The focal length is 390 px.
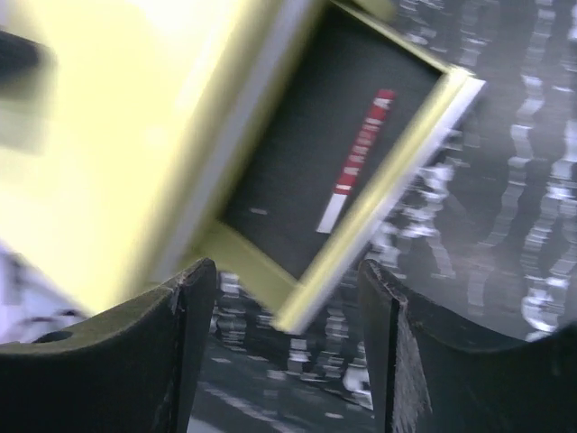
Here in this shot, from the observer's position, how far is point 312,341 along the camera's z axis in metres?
0.409

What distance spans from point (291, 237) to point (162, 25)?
0.729 feet

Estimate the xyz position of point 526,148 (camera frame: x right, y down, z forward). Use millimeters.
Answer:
(179, -51, 286)

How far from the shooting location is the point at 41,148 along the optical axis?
0.252m

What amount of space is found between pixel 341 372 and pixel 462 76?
0.299m

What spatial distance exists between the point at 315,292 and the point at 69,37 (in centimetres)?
23.5

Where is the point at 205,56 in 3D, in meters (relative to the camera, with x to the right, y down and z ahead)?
(-0.042, -0.081, 0.200)

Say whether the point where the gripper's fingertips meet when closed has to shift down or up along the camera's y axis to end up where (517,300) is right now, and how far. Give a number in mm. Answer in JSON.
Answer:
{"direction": "down", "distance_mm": 49}

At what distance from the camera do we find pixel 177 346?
4.01 inches

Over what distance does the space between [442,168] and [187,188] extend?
8.04 inches

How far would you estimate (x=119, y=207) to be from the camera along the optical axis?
24.2 cm

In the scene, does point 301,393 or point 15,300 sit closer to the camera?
point 301,393

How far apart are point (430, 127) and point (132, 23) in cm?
18.4

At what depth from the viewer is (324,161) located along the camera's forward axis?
0.352 m

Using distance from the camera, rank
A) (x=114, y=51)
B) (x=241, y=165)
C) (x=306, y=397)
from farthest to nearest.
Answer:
(x=306, y=397)
(x=241, y=165)
(x=114, y=51)

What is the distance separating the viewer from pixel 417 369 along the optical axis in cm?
7.2

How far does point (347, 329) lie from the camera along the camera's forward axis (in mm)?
386

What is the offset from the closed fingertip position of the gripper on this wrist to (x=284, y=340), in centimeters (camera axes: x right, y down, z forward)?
(-0.3, 11.7, 27.8)

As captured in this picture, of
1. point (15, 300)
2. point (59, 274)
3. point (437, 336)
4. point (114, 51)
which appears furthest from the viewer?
point (15, 300)

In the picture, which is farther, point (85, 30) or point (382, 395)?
point (85, 30)

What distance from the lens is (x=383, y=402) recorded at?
0.337 feet

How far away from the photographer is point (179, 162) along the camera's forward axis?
0.741 ft

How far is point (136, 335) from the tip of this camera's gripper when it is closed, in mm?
76

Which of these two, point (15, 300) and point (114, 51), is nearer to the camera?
point (114, 51)

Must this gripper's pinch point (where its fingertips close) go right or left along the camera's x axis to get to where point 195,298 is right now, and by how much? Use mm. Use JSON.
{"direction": "left", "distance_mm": 27}

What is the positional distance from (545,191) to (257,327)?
1.028 ft

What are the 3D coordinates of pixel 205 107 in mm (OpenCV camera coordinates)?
(-45, -59, 215)
